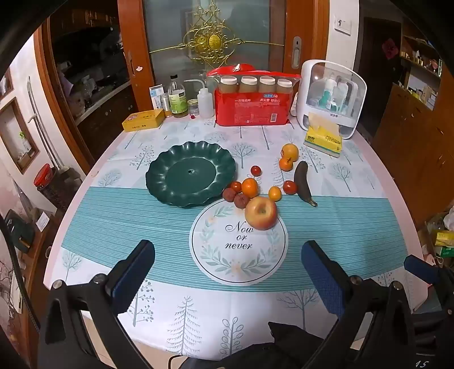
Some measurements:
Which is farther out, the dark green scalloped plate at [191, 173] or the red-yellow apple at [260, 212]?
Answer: The dark green scalloped plate.
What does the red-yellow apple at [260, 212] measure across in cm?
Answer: Approximately 6.5 cm.
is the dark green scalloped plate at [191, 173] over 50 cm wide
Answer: No.
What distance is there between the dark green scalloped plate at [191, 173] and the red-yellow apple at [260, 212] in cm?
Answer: Approximately 22.7 cm.
